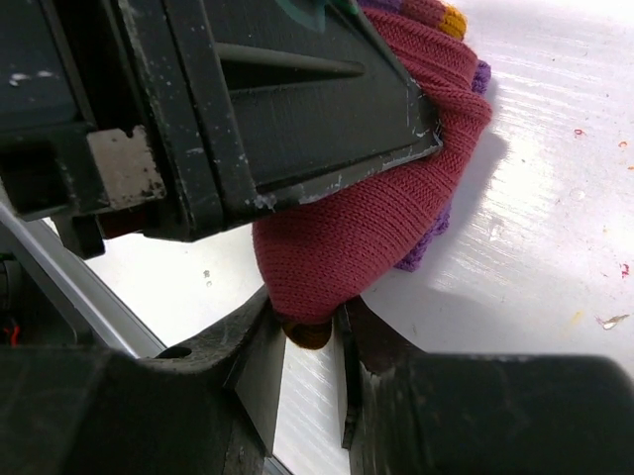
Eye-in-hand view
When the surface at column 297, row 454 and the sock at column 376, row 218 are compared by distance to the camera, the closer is the sock at column 376, row 218.
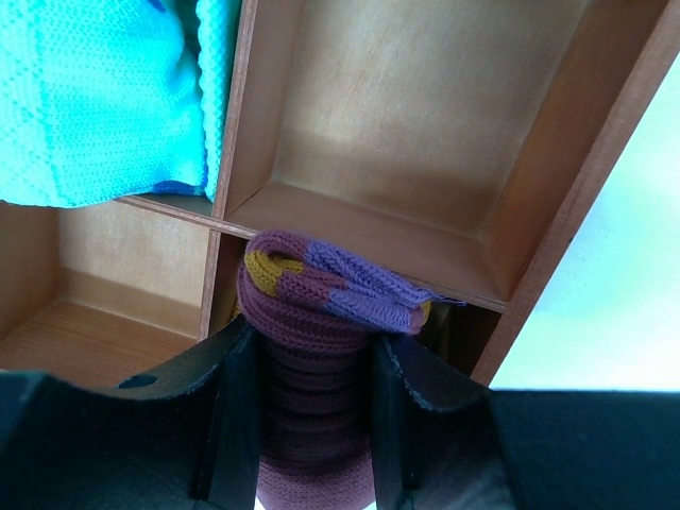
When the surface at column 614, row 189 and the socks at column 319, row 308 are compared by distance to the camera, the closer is the socks at column 319, row 308.
